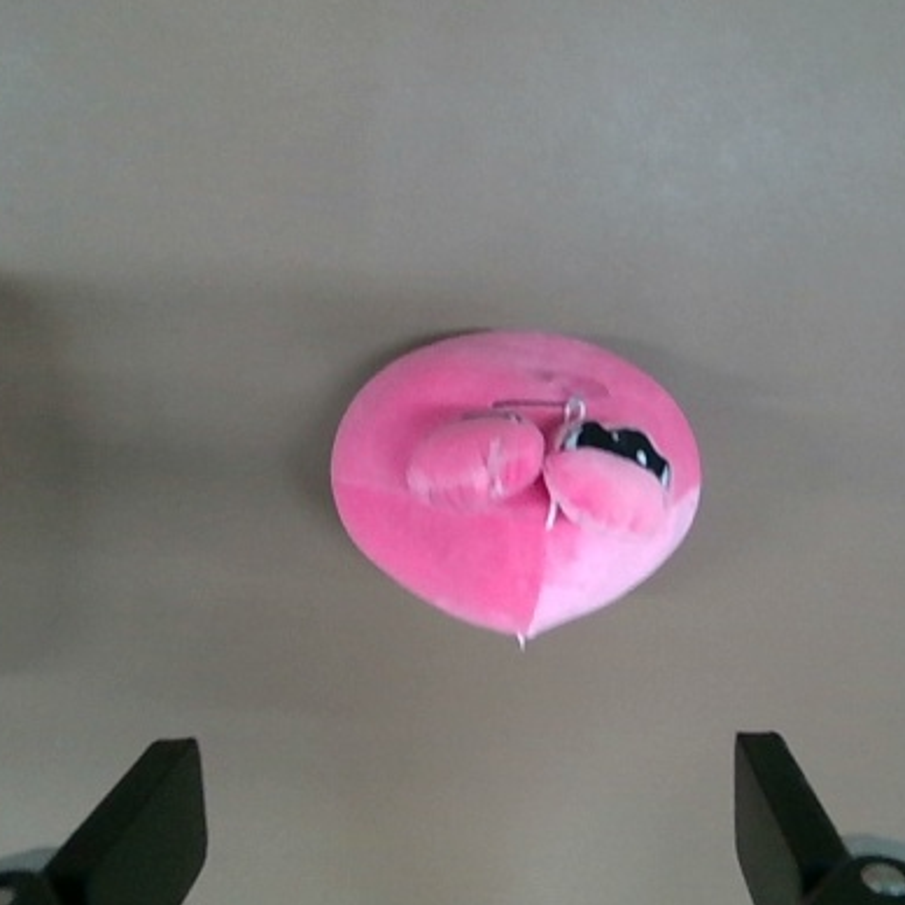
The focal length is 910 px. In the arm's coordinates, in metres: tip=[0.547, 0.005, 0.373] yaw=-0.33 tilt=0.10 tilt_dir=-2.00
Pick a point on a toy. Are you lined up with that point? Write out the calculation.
Toy: pixel (516, 472)
Spot straight below the gripper: (502, 466)
Error right in the picture ≈ 0.005 m
Error up in the picture ≈ -0.003 m
Picture right, in the arm's axes = (cos(yaw), sin(yaw)) = (cos(-0.33), sin(-0.33)) = (0.946, -0.324)
Picture up, in the arm's axes = (-sin(yaw), cos(yaw)) = (0.324, 0.946)
Move = error right × picture right + error up × picture up = 0.005 × (0.946, -0.324) + (-0.003) × (0.324, 0.946) = (0.004, -0.004) m
New position = tip + move = (0.547, 0.005) + (0.004, -0.004) = (0.551, 0.001) m
Length of the move = √(0.004² + (-0.004)²) = 0.006 m
Lined up (within 0.02 m)? 0.006 < 0.02, so yes
